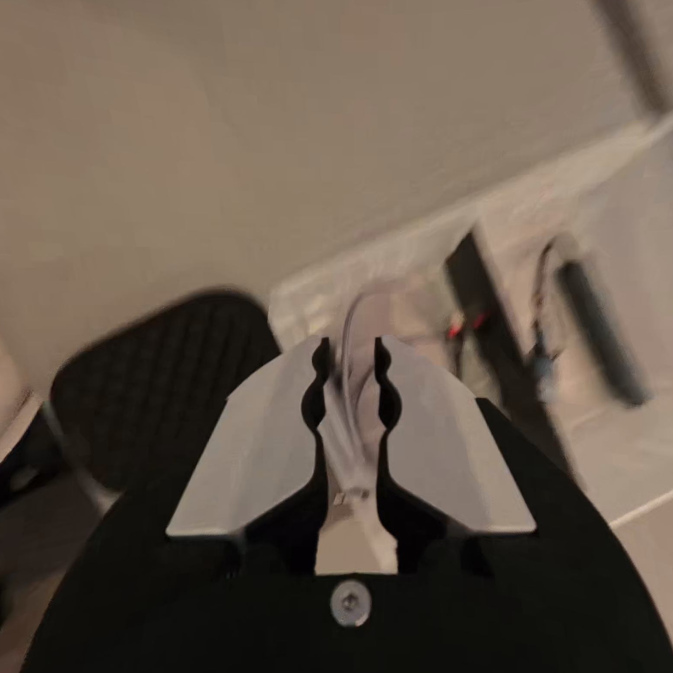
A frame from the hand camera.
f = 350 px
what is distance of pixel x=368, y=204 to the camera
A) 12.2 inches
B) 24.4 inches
A) 12.2 inches
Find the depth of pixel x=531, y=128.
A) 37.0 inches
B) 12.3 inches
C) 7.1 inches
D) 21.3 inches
B) 12.3 inches
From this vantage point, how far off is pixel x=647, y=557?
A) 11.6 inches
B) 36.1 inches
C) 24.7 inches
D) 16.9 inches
A) 11.6 inches
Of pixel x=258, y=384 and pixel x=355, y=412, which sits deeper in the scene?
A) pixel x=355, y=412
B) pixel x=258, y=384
A) pixel x=355, y=412
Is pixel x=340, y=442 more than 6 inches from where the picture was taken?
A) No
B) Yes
B) Yes
